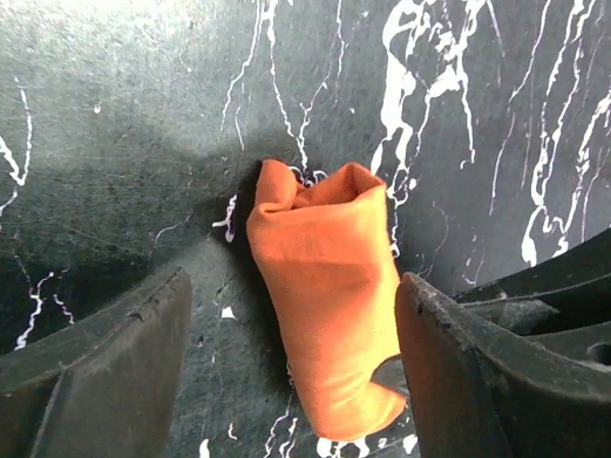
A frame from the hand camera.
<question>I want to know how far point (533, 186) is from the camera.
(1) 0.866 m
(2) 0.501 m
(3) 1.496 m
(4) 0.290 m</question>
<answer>4</answer>
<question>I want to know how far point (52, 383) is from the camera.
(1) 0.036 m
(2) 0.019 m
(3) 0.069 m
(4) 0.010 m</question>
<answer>3</answer>
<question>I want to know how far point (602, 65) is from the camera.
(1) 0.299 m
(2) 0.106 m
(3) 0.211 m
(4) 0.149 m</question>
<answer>1</answer>
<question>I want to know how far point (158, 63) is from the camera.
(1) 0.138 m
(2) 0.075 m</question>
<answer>1</answer>
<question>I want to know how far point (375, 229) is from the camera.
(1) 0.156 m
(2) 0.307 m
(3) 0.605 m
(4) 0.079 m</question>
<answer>1</answer>
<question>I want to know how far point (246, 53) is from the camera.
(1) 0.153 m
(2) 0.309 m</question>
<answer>1</answer>
